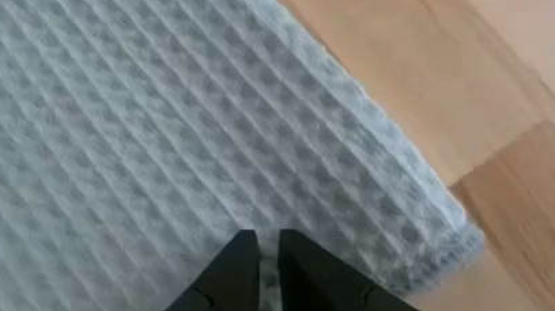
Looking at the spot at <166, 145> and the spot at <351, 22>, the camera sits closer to the spot at <166, 145>.
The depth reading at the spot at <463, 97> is 5.2 in.
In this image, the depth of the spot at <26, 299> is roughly 4.1 in.
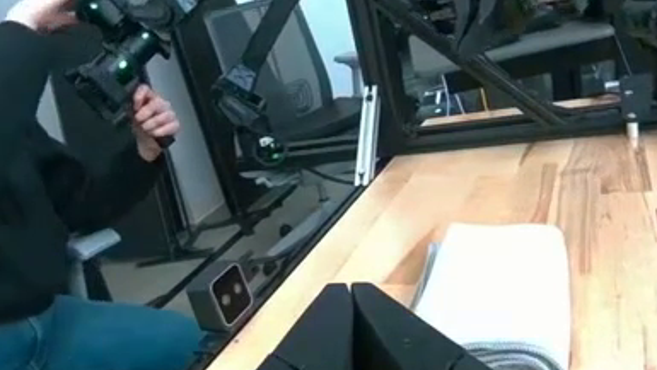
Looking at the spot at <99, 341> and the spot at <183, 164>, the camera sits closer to the spot at <99, 341>.
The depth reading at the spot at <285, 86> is 85.2 in.
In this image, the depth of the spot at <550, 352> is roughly 12.2 in.
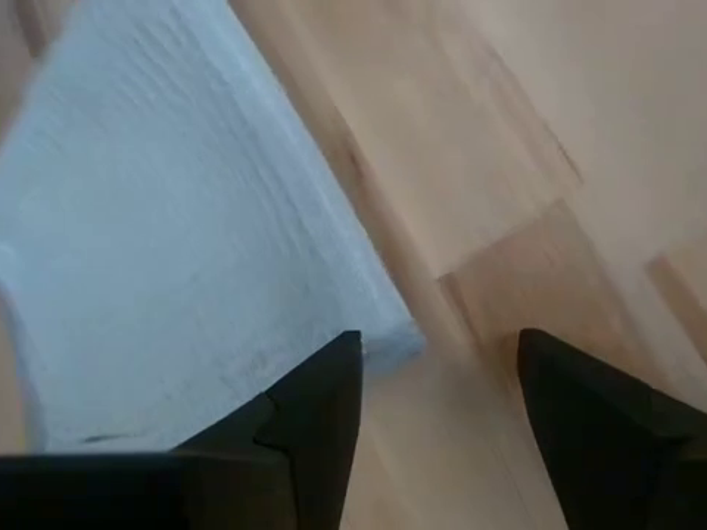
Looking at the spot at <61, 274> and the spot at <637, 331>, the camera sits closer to the spot at <637, 331>.
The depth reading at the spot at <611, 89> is 3.7 in.
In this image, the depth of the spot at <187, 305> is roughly 6.8 in.
